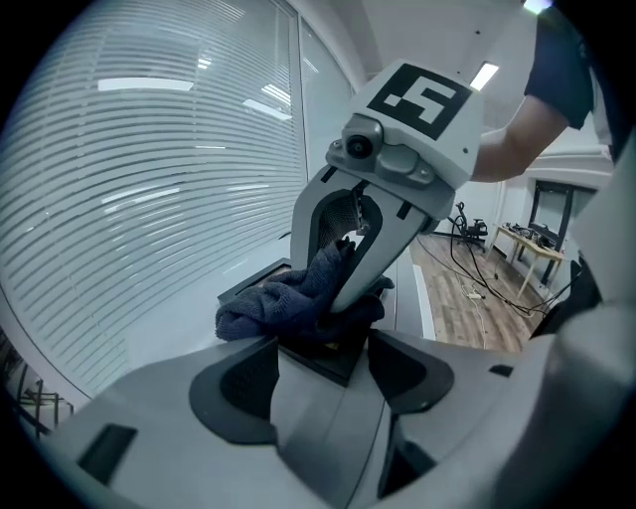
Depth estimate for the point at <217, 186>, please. 35.9 centimeters
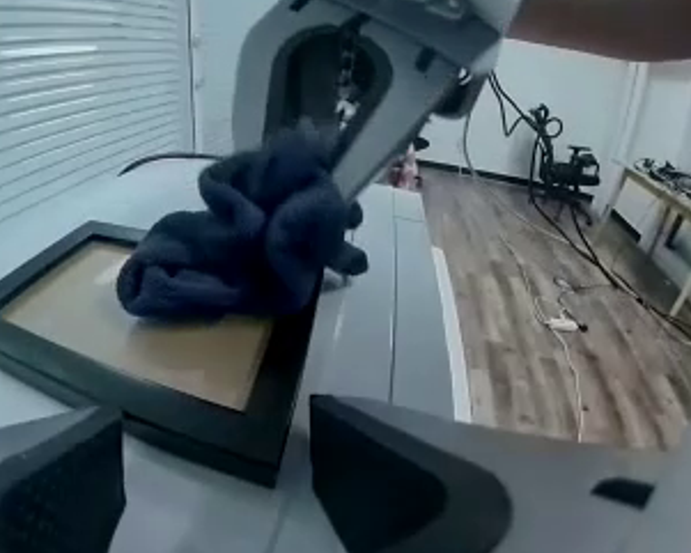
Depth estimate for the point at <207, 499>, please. 9.7 centimeters
